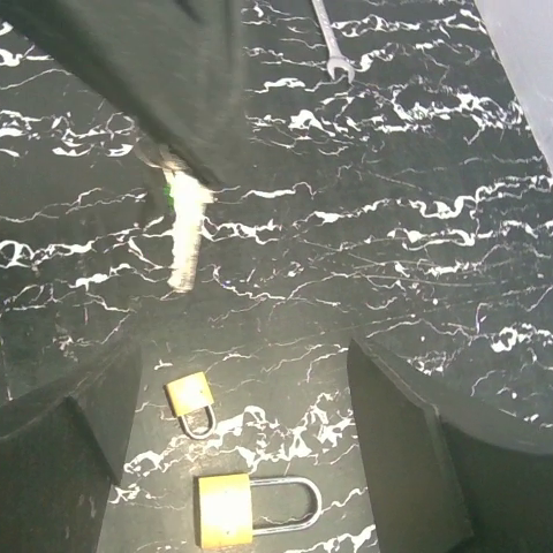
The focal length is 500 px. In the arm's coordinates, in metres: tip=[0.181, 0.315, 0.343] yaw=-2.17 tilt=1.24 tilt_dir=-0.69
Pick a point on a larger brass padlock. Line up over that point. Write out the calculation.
Larger brass padlock: at (228, 510)
Spot straight below the gripper: (147, 426)
Gap right in the picture ≈ 0.072 m
Gap up in the picture ≈ -0.070 m
Picture right, in the arm's axes = (cos(yaw), sin(yaw)) = (cos(-2.17), sin(-2.17)) = (-0.564, -0.826)
Picture up, in the arm's axes = (-sin(yaw), cos(yaw)) = (0.826, -0.564)
Move = gap right × picture right + gap up × picture up = 0.072 × (-0.564, -0.826) + (-0.070) × (0.826, -0.564) = (-0.098, -0.020) m
Target = tip + move = (0.181, 0.315) + (-0.098, -0.020) = (0.083, 0.295) m
Length of the move = √((-0.098)² + (-0.020)²) = 0.100 m
Lined up already (within 0.02 m)? 0.100 ≥ 0.02, so no
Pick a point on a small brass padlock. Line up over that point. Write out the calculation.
Small brass padlock: at (189, 395)
Spot straight below the gripper: (147, 426)
Gap right in the picture ≈ 0.035 m
Gap up in the picture ≈ 0.026 m
Picture right, in the arm's axes = (cos(yaw), sin(yaw)) = (cos(-2.17), sin(-2.17)) = (-0.564, -0.826)
Picture up, in the arm's axes = (-sin(yaw), cos(yaw)) = (0.826, -0.564)
Move = gap right × picture right + gap up × picture up = 0.035 × (-0.564, -0.826) + 0.026 × (0.826, -0.564) = (0.002, -0.044) m
Target = tip + move = (0.181, 0.315) + (0.002, -0.044) = (0.183, 0.271) m
Length of the move = √(0.002² + (-0.044)²) = 0.044 m
Lined up already (within 0.02 m)? 0.044 ≥ 0.02, so no
